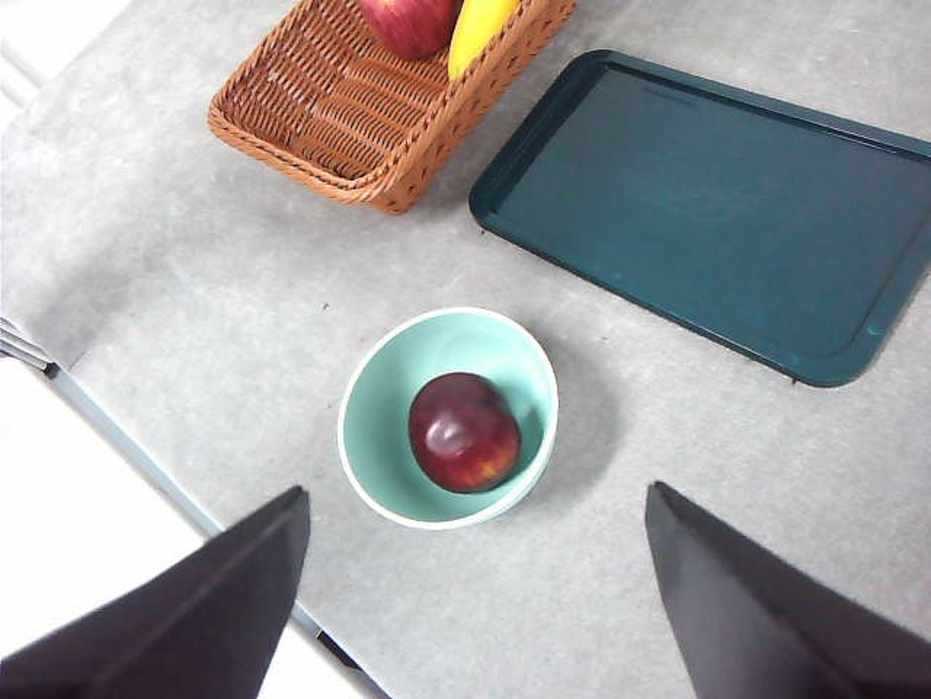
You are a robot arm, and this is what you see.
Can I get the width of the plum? 5.5 centimetres
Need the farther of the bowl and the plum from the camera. The bowl
